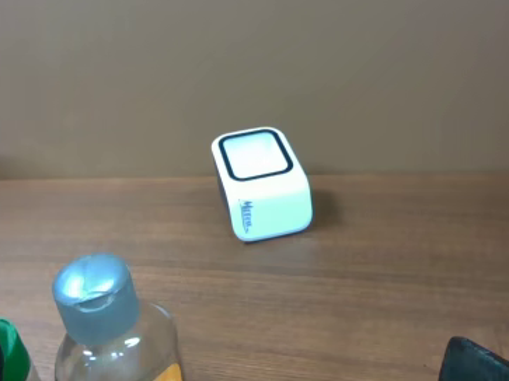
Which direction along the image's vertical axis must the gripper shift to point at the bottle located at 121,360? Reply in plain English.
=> Aiming the end effector at the bottle located at 121,360 requires, in the camera image, a move down.
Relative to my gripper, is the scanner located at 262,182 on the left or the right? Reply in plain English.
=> In this image, the scanner located at 262,182 sits on the gripper's right.
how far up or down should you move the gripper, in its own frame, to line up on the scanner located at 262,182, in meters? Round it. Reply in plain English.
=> The gripper's vertical error to the scanner located at 262,182, expressed in its own frame, is 0.12 m down.
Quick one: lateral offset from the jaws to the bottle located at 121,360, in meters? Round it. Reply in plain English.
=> The left-right offset of the bottle located at 121,360 with respect to the end effector is 0.04 m to the left.
